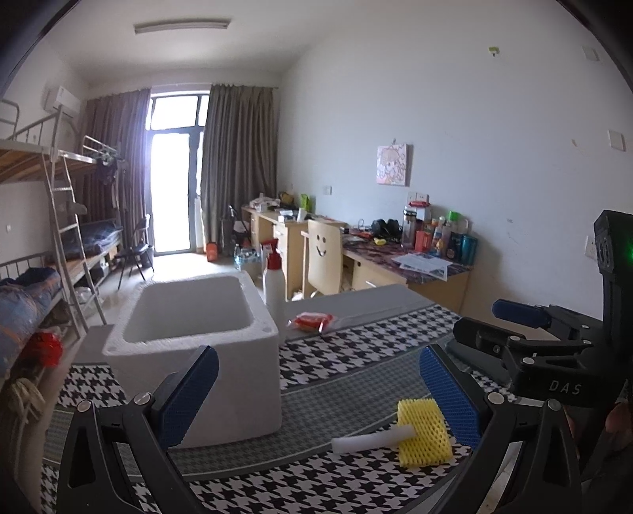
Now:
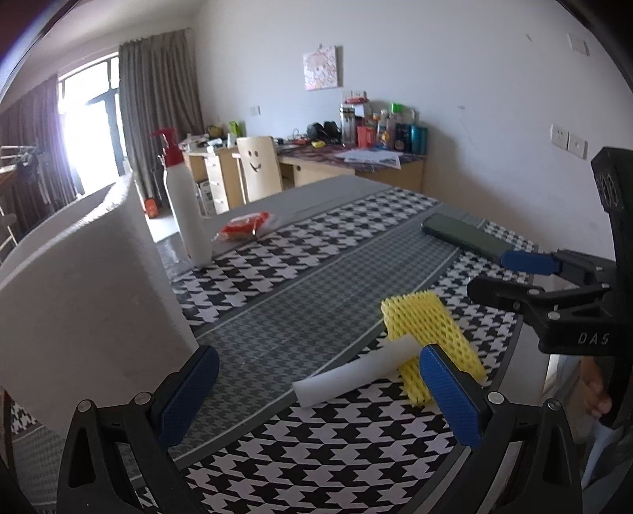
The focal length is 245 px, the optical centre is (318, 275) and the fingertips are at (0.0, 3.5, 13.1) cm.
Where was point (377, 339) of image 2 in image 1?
[390, 424]
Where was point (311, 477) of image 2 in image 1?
[329, 492]
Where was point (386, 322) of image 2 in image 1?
[398, 414]
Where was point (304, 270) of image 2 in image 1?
[352, 368]
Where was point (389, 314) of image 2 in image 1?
[402, 409]
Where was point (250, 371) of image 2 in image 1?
[305, 426]
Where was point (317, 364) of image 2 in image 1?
[348, 431]
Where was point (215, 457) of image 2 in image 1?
[270, 471]
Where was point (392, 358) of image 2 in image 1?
[395, 436]
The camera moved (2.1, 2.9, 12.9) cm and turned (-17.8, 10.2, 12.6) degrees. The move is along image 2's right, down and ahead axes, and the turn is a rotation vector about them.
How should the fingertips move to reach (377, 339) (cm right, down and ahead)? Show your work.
In image 1: (390, 424)
Lens distortion: too large to triangulate
Estimated depth ≈ 21.1 cm
Right of the camera ≈ 5.3 cm
Down from the camera ≈ 5.8 cm
Offset = (right, down, depth) − fingertips = (5.3, 5.8, 21.1) − (0.0, 3.5, 13.1) = (5.3, 2.3, 8.0) cm
If I closed now, would that point be between the fingertips? no
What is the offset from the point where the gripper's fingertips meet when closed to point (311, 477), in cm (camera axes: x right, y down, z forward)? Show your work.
In image 1: (329, 492)
Lens distortion: too large to triangulate
Estimated depth ≈ 12.0 cm
Right of the camera ≈ -0.5 cm
Down from the camera ≈ 13.3 cm
Offset = (right, down, depth) − fingertips = (-0.5, 13.3, 12.0) − (0.0, 3.5, 13.1) = (-0.5, 9.8, -1.1) cm
If I closed now, would that point be between the fingertips? no
